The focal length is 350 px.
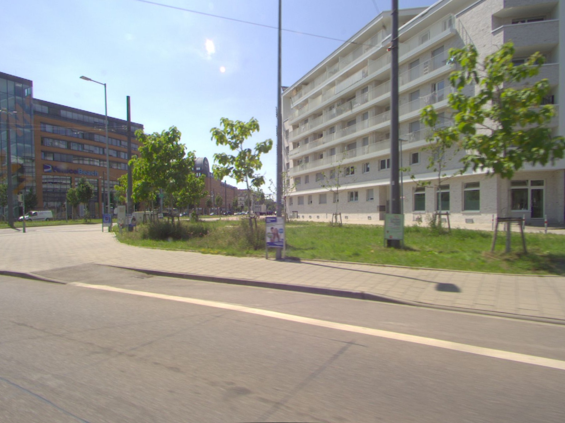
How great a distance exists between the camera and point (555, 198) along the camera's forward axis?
84.5 feet

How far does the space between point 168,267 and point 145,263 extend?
1.11 m

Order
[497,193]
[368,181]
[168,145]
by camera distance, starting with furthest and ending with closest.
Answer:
1. [368,181]
2. [497,193]
3. [168,145]

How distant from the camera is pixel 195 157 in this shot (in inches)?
776

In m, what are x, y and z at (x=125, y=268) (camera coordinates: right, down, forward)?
(-4.54, 1.59, 9.90)

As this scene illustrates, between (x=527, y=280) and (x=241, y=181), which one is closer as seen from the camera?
(x=527, y=280)

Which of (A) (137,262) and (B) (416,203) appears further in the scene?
(B) (416,203)

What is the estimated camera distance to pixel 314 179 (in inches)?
2033

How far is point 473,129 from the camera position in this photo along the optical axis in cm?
1025

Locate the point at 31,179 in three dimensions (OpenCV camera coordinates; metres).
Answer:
(-54.54, -6.63, 74.54)

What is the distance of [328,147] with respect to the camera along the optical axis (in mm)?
47455

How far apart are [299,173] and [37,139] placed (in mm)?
64482

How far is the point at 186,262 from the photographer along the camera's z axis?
10294mm

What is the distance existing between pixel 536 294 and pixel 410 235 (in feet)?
37.1

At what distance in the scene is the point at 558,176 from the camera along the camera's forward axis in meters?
25.2

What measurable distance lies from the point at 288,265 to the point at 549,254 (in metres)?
7.39

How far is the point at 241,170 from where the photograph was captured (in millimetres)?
14378

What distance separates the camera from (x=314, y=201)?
52741 millimetres

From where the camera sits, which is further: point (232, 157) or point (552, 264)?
point (232, 157)

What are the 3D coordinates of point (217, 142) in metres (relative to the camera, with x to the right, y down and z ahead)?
(-2.79, -2.82, 14.80)

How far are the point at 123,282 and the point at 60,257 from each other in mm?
5033

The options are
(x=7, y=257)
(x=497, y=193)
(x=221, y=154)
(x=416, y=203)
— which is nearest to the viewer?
(x=7, y=257)

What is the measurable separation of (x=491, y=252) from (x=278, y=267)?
619 cm
